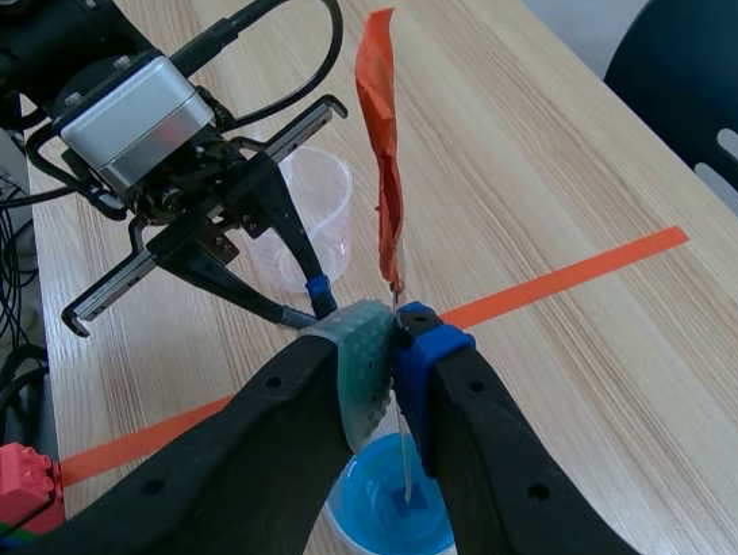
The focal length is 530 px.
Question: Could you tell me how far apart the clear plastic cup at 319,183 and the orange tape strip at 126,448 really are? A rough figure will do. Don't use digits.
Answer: twenty-four centimetres

